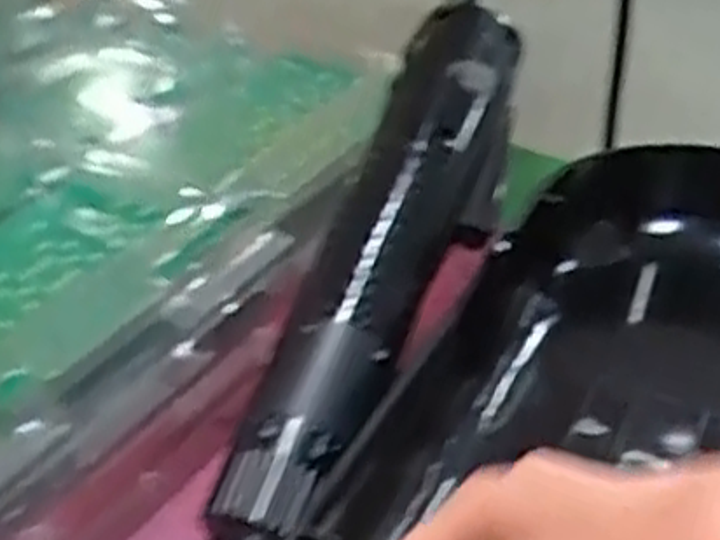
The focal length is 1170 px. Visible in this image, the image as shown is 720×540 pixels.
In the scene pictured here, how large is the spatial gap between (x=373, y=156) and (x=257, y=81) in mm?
112

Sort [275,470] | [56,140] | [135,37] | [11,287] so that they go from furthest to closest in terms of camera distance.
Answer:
1. [135,37]
2. [56,140]
3. [11,287]
4. [275,470]

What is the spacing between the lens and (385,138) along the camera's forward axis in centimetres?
35.9

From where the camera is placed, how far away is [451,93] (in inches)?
14.53

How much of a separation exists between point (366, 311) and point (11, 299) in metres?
0.10

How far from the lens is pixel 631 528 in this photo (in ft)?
0.82

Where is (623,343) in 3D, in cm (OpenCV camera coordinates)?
(9.8, 2.7, 43.7)

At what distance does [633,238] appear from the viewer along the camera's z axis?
0.43 meters

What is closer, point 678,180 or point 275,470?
point 275,470

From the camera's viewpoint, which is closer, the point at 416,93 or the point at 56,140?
the point at 416,93

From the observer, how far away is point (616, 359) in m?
0.43

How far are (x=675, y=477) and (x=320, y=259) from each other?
124mm

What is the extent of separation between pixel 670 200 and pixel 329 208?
5.51 inches

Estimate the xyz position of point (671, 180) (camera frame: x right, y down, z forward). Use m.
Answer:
(0.114, -0.033, 0.428)

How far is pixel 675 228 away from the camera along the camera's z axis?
429mm

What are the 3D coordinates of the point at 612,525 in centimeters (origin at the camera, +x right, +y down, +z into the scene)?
(5.5, 5.5, 25.2)

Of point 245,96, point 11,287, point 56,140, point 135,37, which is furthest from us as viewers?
point 135,37

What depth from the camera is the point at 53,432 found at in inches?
10.85

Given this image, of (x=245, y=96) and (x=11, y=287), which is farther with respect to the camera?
(x=245, y=96)

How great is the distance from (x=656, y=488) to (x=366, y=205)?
12.9cm

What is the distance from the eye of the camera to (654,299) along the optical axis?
17.19 inches

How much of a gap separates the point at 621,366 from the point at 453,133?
12.3 cm

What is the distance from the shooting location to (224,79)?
454mm
